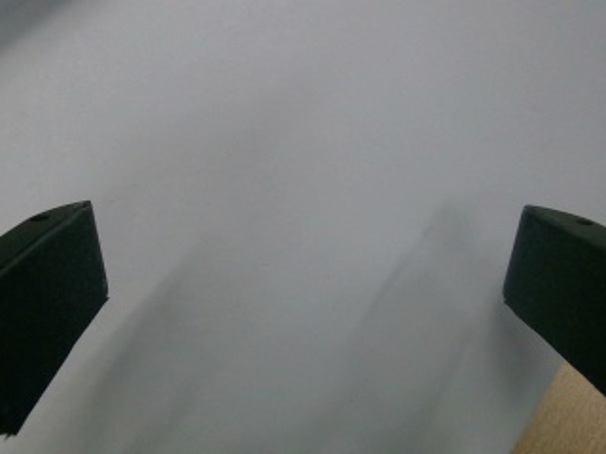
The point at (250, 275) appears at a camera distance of 115 mm.
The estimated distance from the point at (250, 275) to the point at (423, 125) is 73 mm.
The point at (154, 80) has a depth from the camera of 144 mm.
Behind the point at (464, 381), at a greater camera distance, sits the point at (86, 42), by 48 mm.
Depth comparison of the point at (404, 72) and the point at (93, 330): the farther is the point at (404, 72).
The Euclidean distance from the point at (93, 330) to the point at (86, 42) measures 111 mm.
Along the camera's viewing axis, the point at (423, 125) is 135 mm out.
